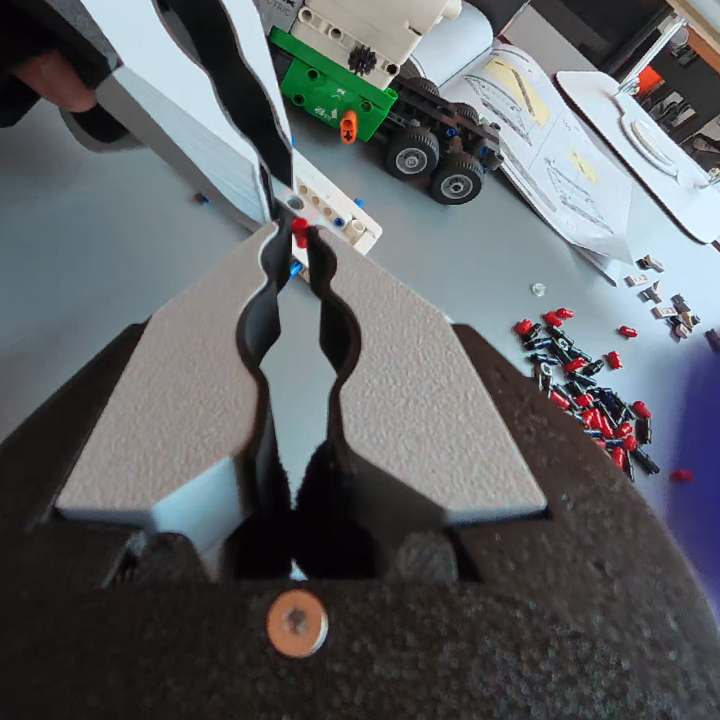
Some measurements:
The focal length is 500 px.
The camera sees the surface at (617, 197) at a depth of 44.0 centimetres.
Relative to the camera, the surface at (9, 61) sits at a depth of 10.5 centimetres.
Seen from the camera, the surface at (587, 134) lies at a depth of 47.8 centimetres.
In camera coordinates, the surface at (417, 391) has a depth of 8.4 centimetres.
